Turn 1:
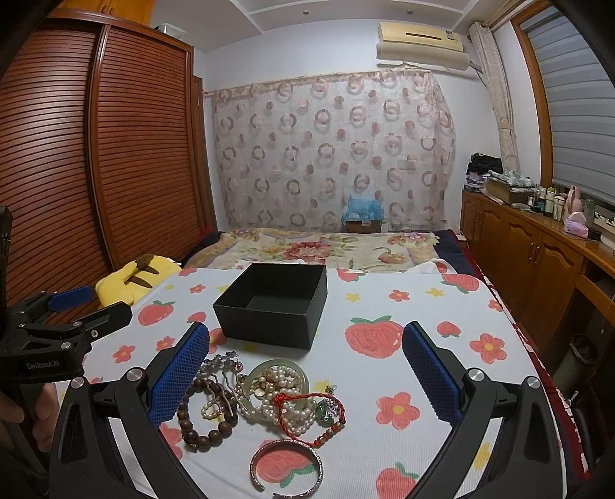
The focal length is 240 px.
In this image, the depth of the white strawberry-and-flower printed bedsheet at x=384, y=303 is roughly 0.35 metres.
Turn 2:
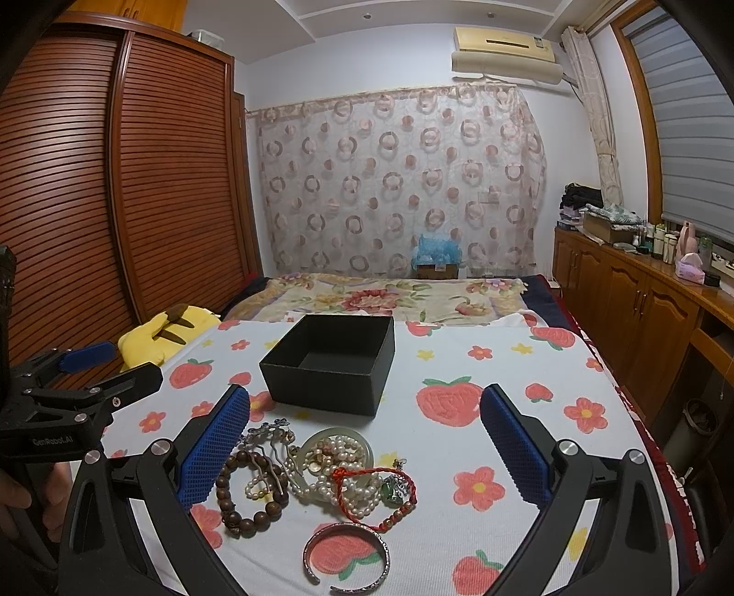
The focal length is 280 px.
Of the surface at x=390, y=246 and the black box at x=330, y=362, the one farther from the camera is the surface at x=390, y=246.
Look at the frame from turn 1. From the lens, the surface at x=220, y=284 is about 0.46 metres away.
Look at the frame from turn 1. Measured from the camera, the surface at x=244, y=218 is 2.38 metres away.
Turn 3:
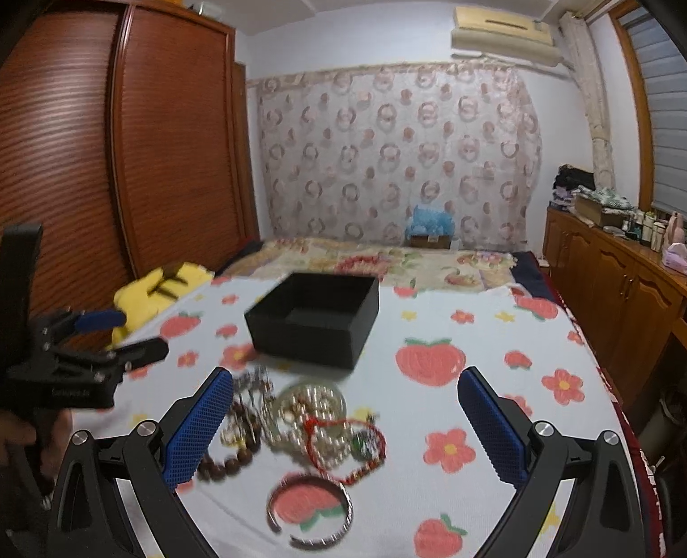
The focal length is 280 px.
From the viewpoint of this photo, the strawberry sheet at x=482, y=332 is 0.32 metres away.
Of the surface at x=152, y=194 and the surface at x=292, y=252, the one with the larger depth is the surface at x=292, y=252.
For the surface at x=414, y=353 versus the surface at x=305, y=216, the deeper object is the surface at x=305, y=216.
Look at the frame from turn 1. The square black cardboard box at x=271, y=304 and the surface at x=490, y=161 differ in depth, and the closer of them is the square black cardboard box at x=271, y=304.
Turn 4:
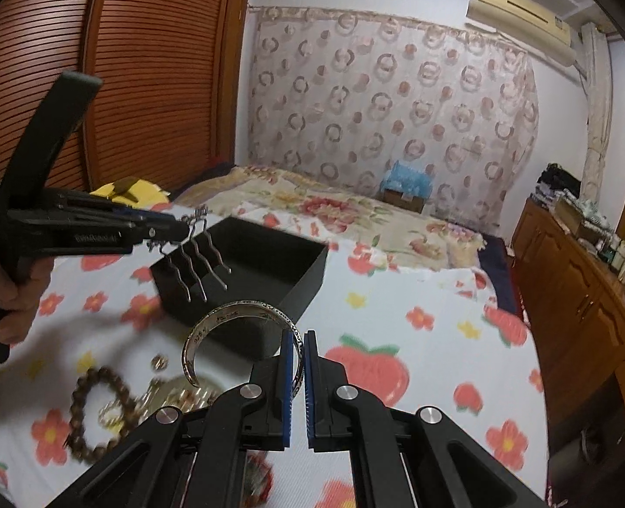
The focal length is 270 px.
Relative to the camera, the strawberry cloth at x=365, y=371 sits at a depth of 0.21 metres.
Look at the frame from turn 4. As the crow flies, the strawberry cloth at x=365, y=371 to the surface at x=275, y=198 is 1.12 metres.
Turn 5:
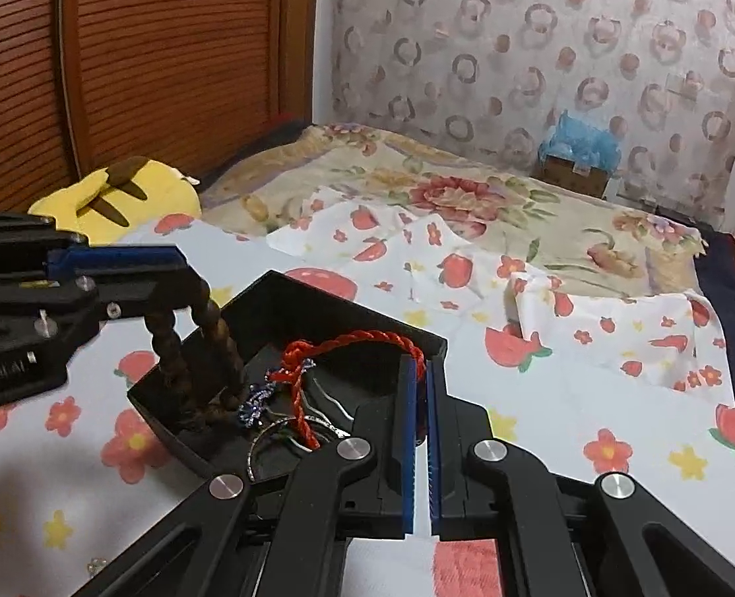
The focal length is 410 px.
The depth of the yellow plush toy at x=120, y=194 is 0.62 metres.
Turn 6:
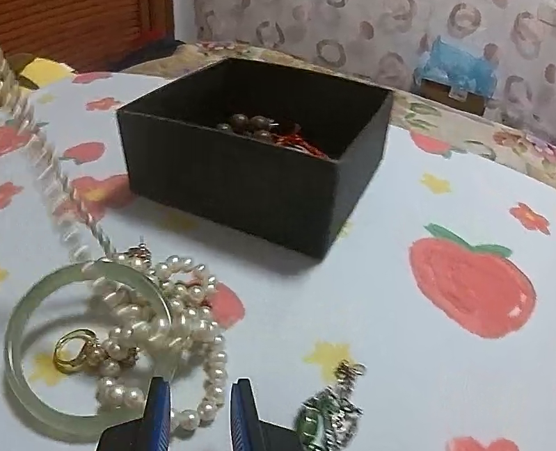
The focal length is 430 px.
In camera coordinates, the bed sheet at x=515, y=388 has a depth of 0.16 metres.
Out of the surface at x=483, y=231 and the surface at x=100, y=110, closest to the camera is the surface at x=483, y=231.
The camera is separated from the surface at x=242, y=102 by 0.32 metres.
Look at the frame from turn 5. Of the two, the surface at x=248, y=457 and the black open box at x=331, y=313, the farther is the black open box at x=331, y=313.
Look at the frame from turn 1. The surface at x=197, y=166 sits 1.28 metres from the camera.
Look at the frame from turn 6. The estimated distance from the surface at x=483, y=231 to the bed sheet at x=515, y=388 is 0.12 metres.
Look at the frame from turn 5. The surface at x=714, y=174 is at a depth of 1.32 metres.
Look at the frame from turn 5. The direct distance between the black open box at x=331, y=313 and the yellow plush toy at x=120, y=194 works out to 0.59 metres.
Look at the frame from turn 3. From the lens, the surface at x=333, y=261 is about 1.42 metres away.
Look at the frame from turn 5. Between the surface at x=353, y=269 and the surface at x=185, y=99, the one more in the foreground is the surface at x=353, y=269.
